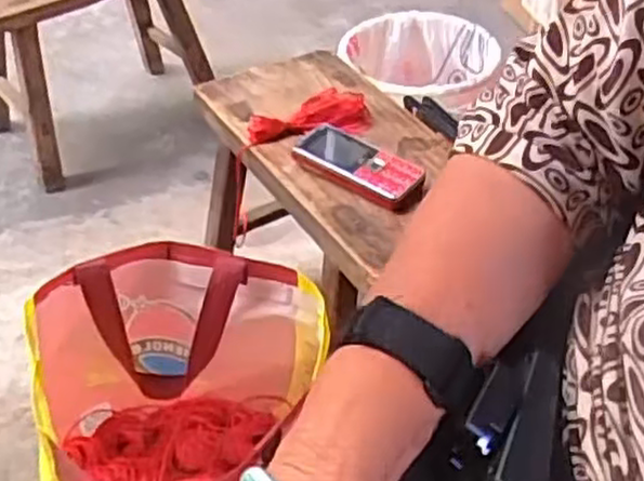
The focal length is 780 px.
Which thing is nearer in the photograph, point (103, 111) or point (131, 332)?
point (131, 332)

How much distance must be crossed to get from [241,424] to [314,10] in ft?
3.192

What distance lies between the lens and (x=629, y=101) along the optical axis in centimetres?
32.5

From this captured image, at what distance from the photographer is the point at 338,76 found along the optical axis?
0.852m

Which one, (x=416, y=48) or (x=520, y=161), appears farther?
(x=416, y=48)

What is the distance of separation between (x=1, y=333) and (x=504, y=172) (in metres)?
0.820

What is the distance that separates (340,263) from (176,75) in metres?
0.777

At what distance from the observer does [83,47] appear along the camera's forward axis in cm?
142.1

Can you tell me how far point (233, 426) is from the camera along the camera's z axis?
2.747 feet

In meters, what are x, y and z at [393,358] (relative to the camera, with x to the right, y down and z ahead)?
(0.029, 0.046, 0.316)

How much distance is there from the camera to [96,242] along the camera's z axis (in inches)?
44.73

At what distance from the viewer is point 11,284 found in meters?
1.073

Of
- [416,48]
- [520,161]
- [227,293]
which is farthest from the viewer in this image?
[416,48]

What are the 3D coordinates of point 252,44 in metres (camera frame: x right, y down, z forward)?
(-0.129, -0.369, 1.454)

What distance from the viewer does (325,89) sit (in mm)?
843

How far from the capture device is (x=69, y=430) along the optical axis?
32.63 inches

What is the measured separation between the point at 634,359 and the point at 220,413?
0.594 metres

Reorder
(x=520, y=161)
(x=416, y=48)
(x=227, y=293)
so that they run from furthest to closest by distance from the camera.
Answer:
(x=416, y=48)
(x=227, y=293)
(x=520, y=161)

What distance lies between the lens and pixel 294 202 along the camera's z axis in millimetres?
741

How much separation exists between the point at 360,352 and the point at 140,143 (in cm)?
107.2

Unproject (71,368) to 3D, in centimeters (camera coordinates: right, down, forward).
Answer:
(-23.1, 11.6, 77.5)

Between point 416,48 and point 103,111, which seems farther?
point 103,111

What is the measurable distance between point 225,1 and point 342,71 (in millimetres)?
770
